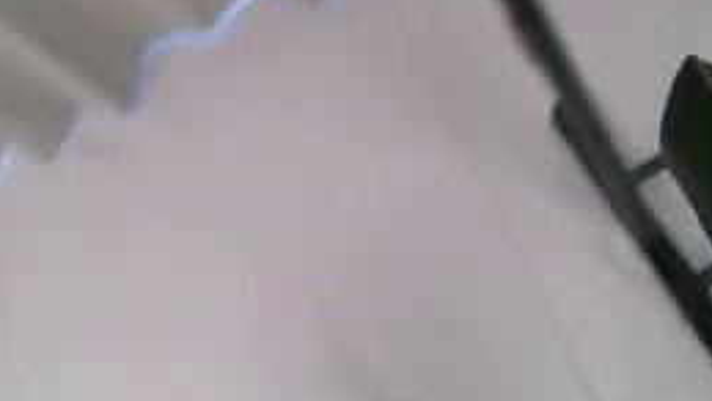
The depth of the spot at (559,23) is 1.235 m.
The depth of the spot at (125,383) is 1.333 m.
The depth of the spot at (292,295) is 1.271 m.
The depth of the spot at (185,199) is 1.403 m.
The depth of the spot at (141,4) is 1.394 m.
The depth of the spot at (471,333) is 1.153 m.
